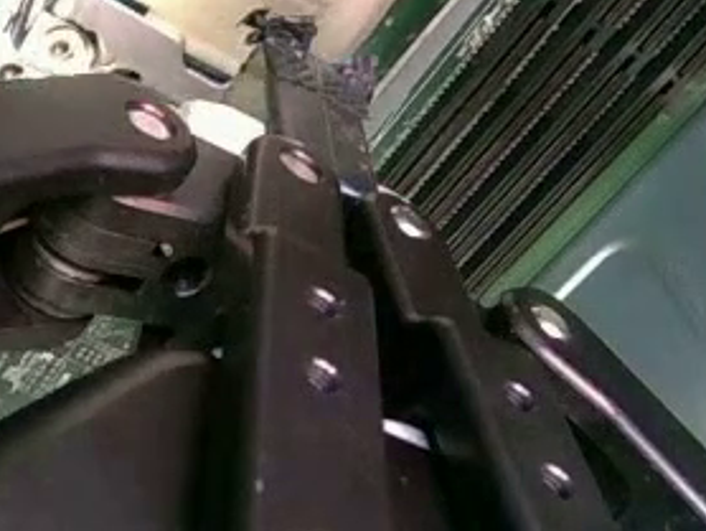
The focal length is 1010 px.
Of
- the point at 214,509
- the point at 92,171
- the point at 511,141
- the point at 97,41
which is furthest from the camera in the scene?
the point at 511,141

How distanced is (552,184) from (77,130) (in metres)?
0.129

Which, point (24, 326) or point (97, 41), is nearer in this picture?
point (24, 326)

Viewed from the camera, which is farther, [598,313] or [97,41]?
[598,313]

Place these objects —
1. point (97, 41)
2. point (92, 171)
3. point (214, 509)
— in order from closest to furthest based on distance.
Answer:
point (214, 509) → point (92, 171) → point (97, 41)

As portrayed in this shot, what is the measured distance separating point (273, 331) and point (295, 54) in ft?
0.281

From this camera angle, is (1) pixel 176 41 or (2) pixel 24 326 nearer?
(2) pixel 24 326

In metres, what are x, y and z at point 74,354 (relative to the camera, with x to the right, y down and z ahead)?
(-0.063, 0.020, 0.225)

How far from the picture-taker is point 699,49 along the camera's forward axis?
0.197 m

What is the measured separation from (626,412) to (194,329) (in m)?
0.047

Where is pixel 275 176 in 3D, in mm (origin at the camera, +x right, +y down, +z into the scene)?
(-9, -10, 116)

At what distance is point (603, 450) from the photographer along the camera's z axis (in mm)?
114

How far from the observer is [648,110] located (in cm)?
20.3

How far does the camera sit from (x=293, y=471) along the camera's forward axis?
7.2cm

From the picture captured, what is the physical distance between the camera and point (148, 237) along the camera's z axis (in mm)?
109

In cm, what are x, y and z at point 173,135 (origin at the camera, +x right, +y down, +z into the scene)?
(-2.1, -1.5, 11.5)

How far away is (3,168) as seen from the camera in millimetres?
90

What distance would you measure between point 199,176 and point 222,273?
0.018m

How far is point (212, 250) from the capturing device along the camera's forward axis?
0.372 feet

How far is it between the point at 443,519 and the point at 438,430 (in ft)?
0.035

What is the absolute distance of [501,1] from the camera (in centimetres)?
18.6

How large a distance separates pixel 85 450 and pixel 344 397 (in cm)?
2.2

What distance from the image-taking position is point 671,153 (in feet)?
0.693
